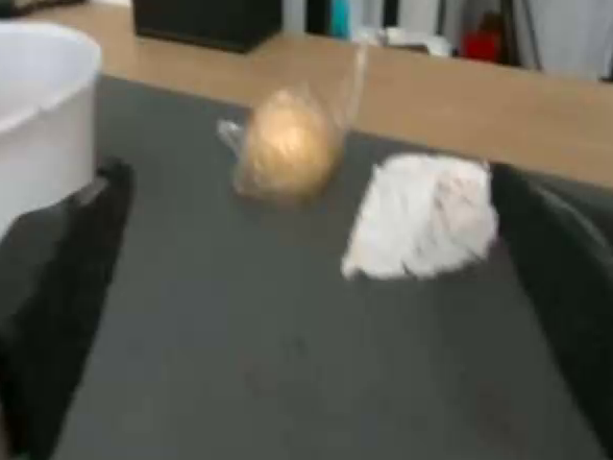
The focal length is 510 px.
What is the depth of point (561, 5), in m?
2.52
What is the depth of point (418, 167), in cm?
41.4
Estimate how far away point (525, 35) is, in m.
2.62
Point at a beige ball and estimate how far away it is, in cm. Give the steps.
Location: (293, 140)
Edges: (246, 135), (338, 153)
Span in pixels = √((338 − 246)² + (153 − 135)²) = 94 px
Actual span ≈ 7.7 cm
Distance from the camera = focal length × actual span / span in pixels = 510 × 7.7 / 94 = 41.8 cm
